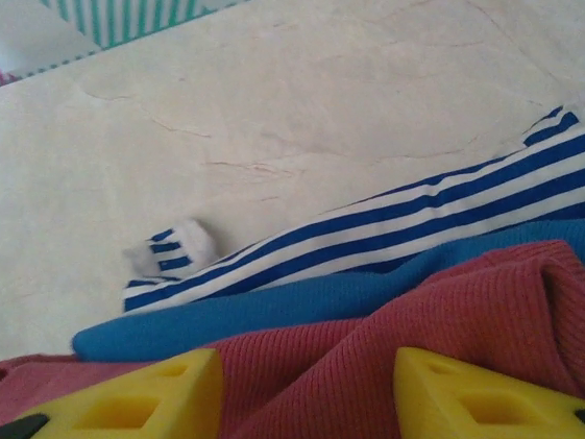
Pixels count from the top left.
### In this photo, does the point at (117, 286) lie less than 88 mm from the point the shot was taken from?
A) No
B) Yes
A

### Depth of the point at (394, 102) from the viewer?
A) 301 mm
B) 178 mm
B

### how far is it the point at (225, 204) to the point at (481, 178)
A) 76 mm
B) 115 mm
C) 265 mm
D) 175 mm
B

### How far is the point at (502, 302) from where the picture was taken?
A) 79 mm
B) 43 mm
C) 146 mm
A

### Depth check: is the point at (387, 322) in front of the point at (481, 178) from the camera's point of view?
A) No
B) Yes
B

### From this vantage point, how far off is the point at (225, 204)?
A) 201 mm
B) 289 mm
A

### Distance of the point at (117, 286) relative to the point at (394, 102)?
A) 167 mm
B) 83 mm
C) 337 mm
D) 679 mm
A

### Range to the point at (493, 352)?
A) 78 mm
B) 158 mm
A

